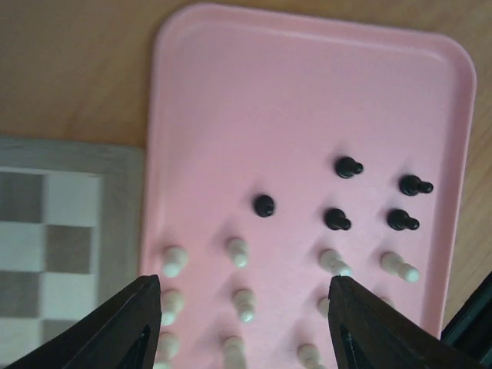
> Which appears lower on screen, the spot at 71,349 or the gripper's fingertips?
The spot at 71,349.
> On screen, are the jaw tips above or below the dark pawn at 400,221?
Below.
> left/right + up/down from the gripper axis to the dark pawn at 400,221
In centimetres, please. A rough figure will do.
11 centimetres to the right, 4 centimetres down.
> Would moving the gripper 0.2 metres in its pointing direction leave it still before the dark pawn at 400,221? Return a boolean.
False
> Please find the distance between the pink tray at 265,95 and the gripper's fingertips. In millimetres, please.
About 146 millimetres.
